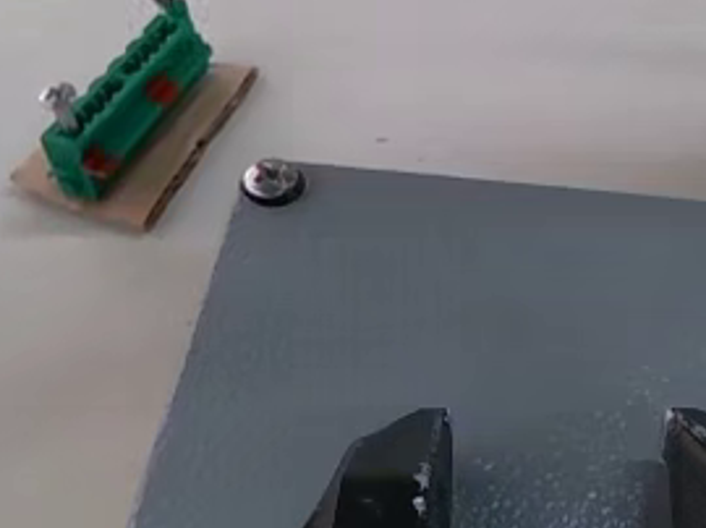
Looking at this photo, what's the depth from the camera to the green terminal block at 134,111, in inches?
7.8 inches.
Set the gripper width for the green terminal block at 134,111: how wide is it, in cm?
1.5 centimetres.
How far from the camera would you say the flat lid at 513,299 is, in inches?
4.7 inches.
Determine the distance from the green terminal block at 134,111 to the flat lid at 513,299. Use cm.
11.4 centimetres.
